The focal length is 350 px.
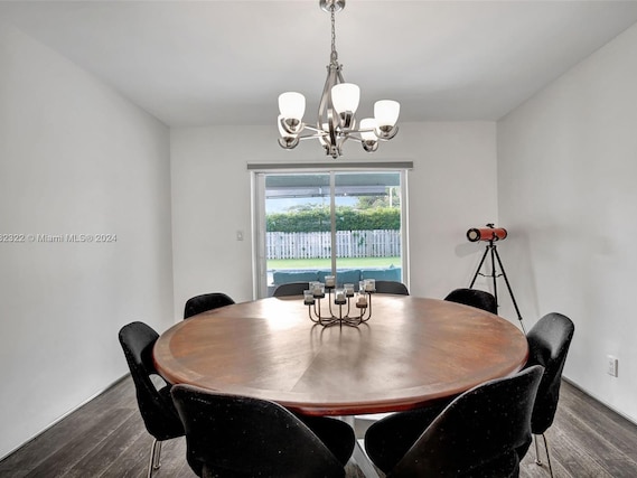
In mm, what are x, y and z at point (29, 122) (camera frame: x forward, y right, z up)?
(2161, -1710, 690)

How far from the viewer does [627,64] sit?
2.07m

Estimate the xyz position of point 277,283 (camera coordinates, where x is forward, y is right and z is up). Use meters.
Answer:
(4.05, -0.47, -0.51)

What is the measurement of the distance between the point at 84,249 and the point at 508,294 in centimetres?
381

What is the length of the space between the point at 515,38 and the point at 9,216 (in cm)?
314

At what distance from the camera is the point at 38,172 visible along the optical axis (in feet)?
7.29

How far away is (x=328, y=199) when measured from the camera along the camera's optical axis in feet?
13.0

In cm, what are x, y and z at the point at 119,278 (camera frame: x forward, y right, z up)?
(295, -163, -32)

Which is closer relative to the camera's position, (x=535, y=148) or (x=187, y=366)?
(x=187, y=366)

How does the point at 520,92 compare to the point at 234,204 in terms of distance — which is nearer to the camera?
the point at 520,92

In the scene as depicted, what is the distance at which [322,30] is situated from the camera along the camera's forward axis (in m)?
2.05

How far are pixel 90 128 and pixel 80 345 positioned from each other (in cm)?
156

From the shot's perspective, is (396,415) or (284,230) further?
(284,230)

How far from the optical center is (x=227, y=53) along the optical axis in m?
2.32

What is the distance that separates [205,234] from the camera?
3.88 m

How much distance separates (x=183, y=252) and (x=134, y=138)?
4.09 feet

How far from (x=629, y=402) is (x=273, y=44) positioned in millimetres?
3111

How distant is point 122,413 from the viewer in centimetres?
242

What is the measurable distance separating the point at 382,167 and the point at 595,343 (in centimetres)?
240

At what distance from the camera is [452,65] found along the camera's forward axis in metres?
2.50

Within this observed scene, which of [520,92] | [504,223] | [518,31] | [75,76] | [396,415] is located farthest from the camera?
[504,223]

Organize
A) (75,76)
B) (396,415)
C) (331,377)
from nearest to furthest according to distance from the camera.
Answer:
(331,377)
(396,415)
(75,76)

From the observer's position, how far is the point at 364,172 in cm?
392
